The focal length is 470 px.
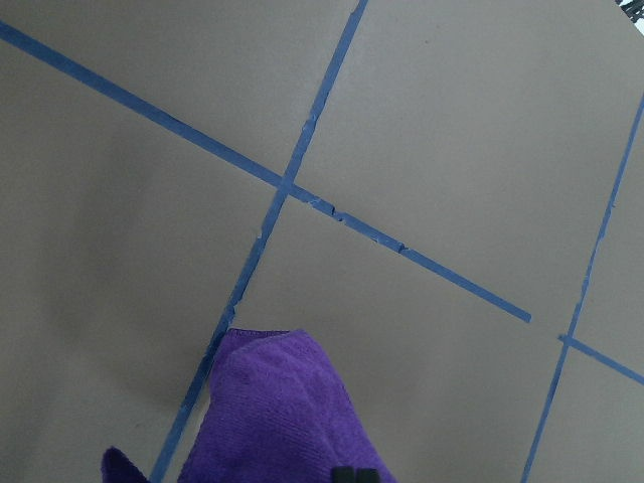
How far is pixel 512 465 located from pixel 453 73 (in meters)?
0.42

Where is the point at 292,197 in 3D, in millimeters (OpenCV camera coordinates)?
(-24, -38, 379)

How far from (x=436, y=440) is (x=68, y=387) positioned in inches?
13.09

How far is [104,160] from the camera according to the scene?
0.32 m

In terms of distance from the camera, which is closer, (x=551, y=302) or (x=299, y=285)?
(x=299, y=285)

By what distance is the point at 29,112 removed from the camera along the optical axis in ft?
0.96

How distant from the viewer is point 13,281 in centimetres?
29.4

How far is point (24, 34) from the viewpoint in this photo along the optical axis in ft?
0.95

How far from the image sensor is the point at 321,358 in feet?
0.99

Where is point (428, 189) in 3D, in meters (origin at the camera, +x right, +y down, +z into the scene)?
(0.100, -0.052, 0.443)

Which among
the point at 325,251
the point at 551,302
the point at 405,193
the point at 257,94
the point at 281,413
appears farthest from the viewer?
the point at 551,302

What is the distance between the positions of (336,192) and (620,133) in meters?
0.41

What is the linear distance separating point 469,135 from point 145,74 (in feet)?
0.99

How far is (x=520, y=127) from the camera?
0.50 meters

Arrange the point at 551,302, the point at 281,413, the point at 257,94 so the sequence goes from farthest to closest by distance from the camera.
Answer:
1. the point at 551,302
2. the point at 257,94
3. the point at 281,413

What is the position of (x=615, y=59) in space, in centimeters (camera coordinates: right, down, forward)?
(35.7, -22.5, 56.8)

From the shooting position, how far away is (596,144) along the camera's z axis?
1.826ft

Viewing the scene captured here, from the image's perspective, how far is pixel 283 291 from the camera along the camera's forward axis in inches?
14.92

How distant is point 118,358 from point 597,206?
1.782 ft

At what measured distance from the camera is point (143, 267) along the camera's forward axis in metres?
0.33

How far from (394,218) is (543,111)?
231 mm

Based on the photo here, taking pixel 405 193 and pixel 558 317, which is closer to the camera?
pixel 405 193

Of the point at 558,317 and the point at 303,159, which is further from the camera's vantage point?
the point at 558,317
